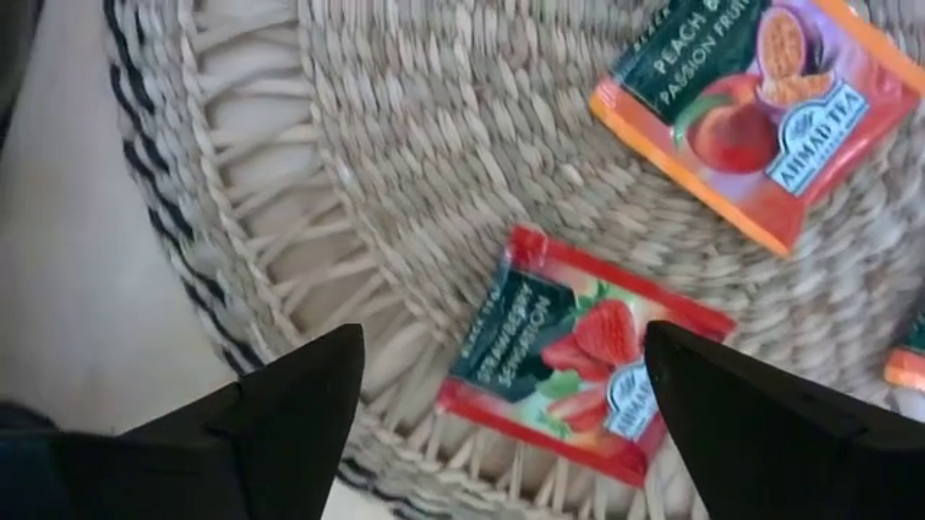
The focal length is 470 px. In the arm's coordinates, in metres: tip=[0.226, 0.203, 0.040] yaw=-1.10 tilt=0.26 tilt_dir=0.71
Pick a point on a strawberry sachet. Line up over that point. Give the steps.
Strawberry sachet: at (580, 360)
Going straight down, the gripper lands at: (505, 316)
Error right in the picture ≈ 0.023 m
Error up in the picture ≈ -0.014 m
Picture right, in the arm's axes = (cos(yaw), sin(yaw)) = (cos(-1.10), sin(-1.10)) = (0.454, -0.891)
Picture up, in the arm's axes = (-sin(yaw), cos(yaw)) = (0.891, 0.454)
Move = error right · picture right + error up · picture up = 0.023 · (0.454, -0.891) + (-0.014) · (0.891, 0.454) = (-0.002, -0.027) m
Target = tip + move = (0.226, 0.203) + (-0.002, -0.027) = (0.224, 0.176) m
Length of the move = √((-0.002)² + (-0.027)²) = 0.027 m
Lined up to begin with (within 0.02 m)? 0.027 ≥ 0.02, so no
